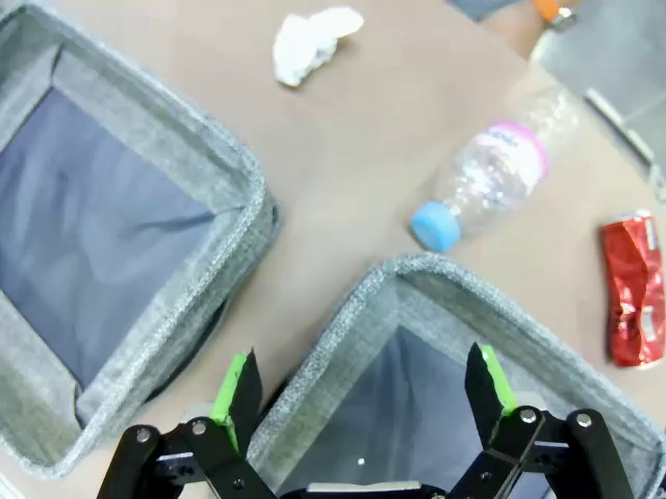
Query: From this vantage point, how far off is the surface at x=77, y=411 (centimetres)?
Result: 20.9 centimetres.
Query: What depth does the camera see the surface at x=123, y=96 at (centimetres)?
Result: 24.0 centimetres.
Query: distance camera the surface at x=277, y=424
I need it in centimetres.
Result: 15.3 centimetres.
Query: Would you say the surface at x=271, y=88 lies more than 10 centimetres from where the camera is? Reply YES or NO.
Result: YES.
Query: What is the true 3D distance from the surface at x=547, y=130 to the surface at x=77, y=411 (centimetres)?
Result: 38.7 centimetres.
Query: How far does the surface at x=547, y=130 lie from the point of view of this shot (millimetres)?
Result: 232 millimetres.
